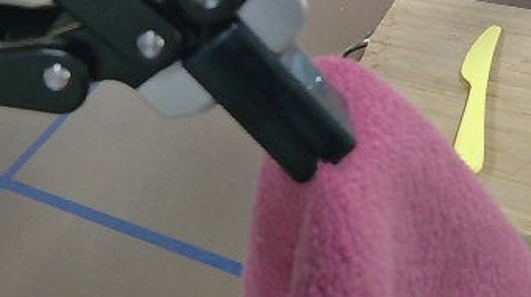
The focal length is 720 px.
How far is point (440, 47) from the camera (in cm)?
63.0
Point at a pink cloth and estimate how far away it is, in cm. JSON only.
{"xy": [373, 264], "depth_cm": 16.0}
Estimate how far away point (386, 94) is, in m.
0.183
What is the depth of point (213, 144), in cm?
61.3
